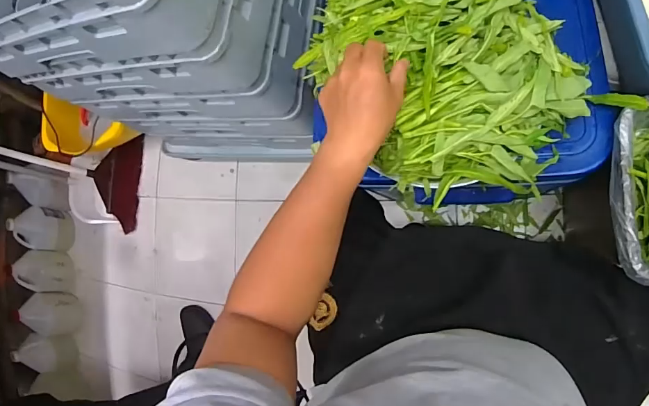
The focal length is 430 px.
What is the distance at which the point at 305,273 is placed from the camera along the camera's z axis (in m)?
0.39

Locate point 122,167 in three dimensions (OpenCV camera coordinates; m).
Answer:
(-0.669, -0.090, 1.290)

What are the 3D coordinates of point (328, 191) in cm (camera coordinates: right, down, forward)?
(0.3, -1.0, 39.7)

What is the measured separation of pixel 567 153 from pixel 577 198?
16.98 inches

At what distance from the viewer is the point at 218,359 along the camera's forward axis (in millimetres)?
339

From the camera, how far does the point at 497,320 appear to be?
1.537 feet

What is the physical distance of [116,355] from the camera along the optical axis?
1.30 m

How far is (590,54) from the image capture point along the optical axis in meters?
0.53

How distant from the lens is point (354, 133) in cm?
40.3

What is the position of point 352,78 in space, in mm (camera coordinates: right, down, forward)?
(26, -120, 405)

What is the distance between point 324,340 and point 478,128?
0.32 metres

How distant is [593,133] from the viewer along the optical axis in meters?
0.52

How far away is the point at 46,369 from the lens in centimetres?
114.2

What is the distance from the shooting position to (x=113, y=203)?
125.1 cm
